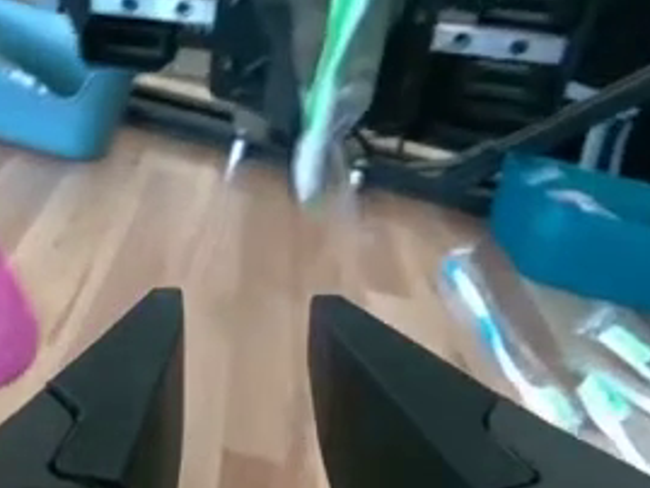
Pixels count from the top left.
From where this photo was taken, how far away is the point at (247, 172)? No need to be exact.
Around 68 cm.
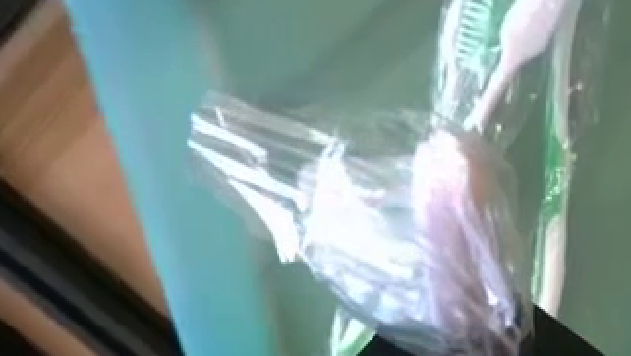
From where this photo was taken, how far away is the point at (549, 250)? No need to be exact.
Around 23 cm.
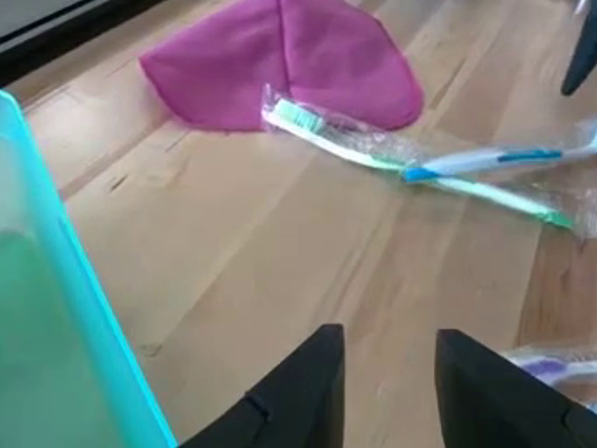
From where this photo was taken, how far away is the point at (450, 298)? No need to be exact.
Around 27 cm.
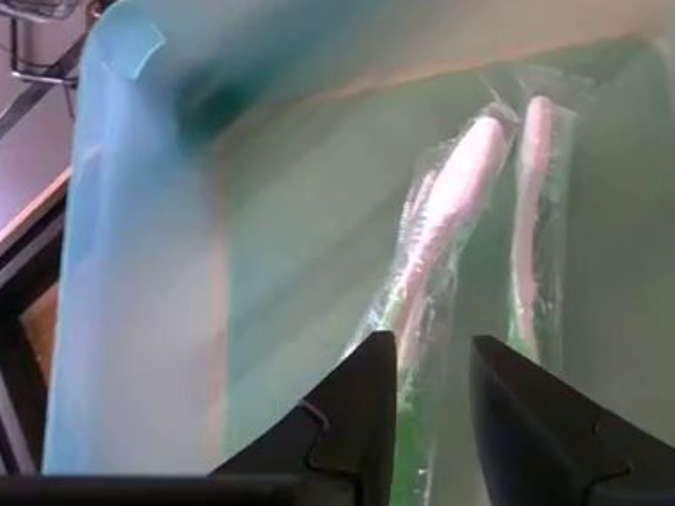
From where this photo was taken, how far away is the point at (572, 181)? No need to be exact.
Around 18 cm.
